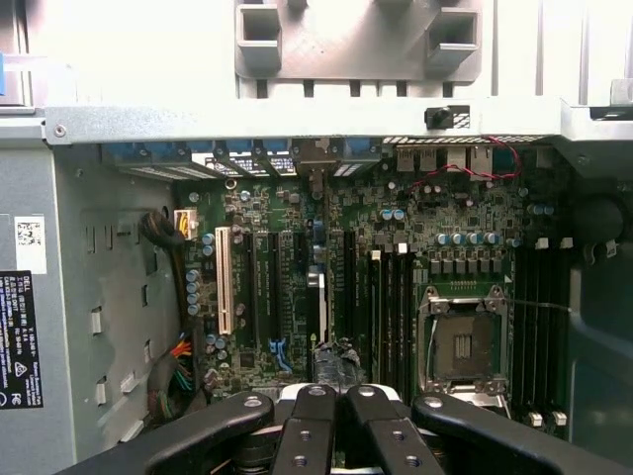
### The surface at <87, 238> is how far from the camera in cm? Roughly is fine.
Approx. 20 centimeters

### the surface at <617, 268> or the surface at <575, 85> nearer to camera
The surface at <617, 268>

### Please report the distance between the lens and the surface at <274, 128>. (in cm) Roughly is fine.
Approx. 17 centimeters

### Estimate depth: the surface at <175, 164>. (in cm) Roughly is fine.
Approx. 21 centimeters

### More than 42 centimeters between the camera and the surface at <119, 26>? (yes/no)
No

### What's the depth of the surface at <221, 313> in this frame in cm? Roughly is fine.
Approx. 31 centimeters

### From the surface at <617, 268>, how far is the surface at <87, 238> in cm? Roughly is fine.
Approx. 35 centimeters

